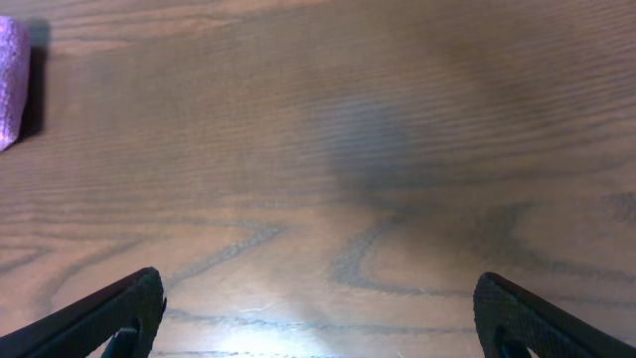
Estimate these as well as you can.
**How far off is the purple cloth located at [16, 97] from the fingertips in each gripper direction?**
left 26.2 cm / up 1.9 cm / forward 20.9 cm

